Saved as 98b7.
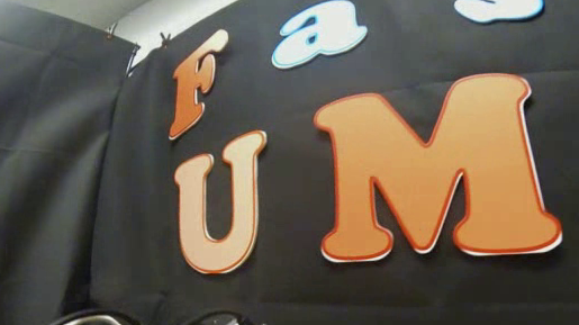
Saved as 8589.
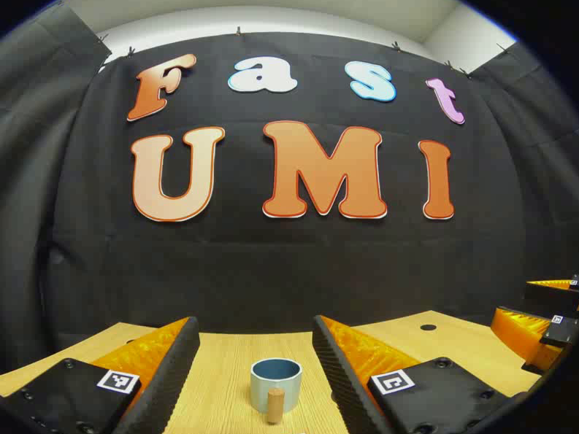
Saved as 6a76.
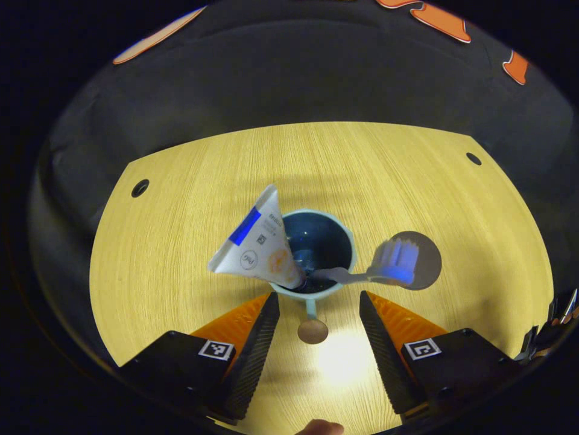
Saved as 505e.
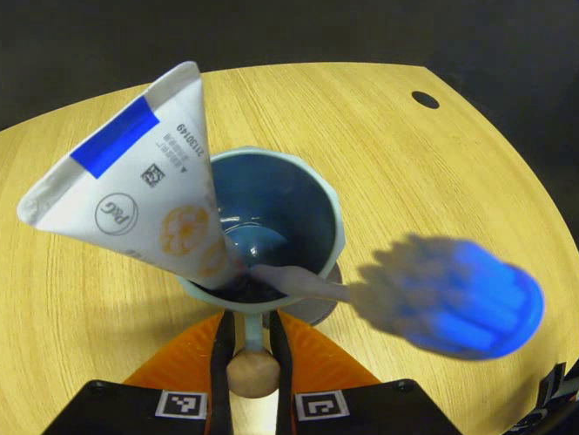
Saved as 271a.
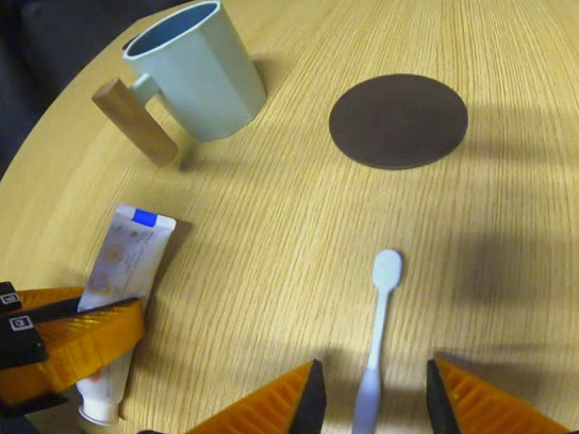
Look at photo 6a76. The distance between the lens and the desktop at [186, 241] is 27.4 centimeters.
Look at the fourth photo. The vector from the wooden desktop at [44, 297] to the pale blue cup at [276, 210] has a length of 26.0 centimeters.
